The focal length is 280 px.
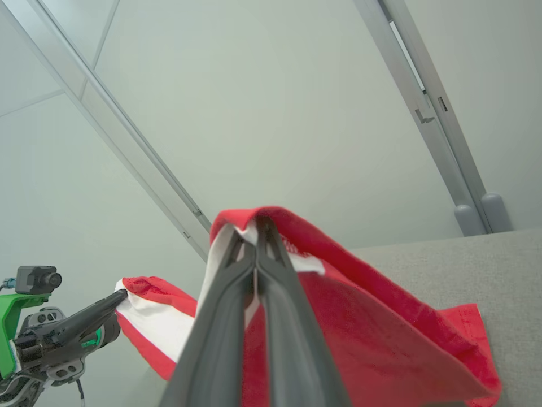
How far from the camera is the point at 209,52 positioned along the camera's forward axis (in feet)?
2.54

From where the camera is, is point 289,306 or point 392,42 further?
point 392,42

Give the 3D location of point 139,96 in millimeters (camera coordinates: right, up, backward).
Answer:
(-495, 401, -1003)

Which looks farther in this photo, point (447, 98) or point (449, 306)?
point (447, 98)

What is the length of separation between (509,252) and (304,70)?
54.1 centimetres

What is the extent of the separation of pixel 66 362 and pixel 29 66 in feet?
3.63

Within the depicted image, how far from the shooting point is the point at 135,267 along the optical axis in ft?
3.39

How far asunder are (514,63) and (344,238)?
573 mm

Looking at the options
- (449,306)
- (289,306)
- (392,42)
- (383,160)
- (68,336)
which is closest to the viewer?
(289,306)

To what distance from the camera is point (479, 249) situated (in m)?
0.41

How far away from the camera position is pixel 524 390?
237 mm

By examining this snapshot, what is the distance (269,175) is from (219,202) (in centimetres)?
30.3

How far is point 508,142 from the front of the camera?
1.897ft

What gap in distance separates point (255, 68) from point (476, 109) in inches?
19.91

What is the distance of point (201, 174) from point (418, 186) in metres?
0.74

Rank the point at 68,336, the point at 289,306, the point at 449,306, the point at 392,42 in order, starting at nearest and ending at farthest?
the point at 289,306 → the point at 68,336 → the point at 449,306 → the point at 392,42

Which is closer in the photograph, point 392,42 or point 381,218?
point 392,42

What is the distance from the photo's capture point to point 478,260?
38.8cm

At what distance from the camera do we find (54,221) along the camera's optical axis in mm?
892

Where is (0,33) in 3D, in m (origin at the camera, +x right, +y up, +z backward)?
(-0.928, 0.587, -0.834)

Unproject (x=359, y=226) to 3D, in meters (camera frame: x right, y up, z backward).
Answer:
(0.261, -0.068, -0.855)

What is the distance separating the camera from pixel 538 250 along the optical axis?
350mm

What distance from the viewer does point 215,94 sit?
2.767 ft
